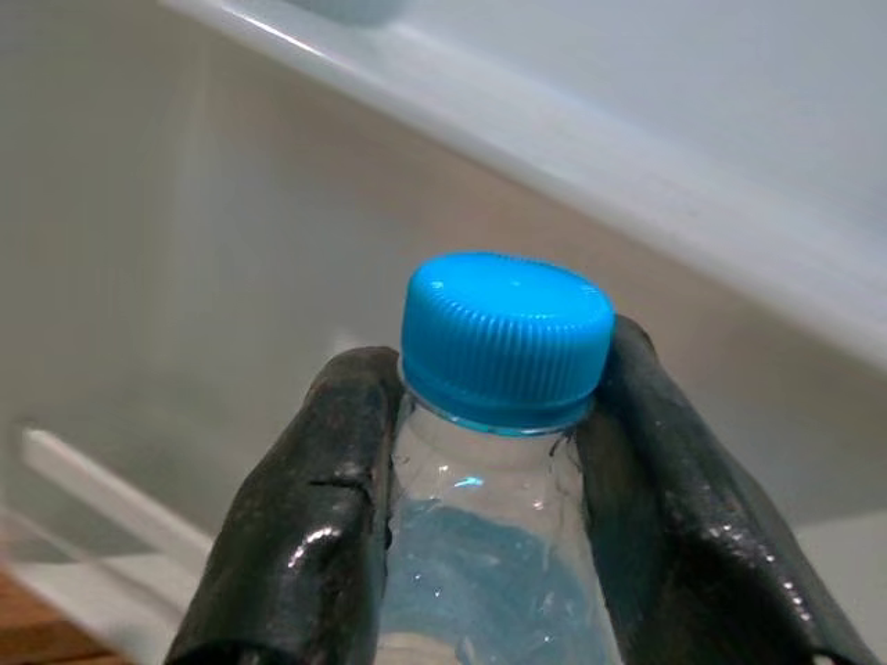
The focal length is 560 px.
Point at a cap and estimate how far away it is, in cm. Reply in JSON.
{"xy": [509, 337], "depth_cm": 6.8}
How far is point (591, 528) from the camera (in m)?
0.08
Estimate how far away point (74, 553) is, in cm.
30.1
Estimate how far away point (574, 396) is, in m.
0.07
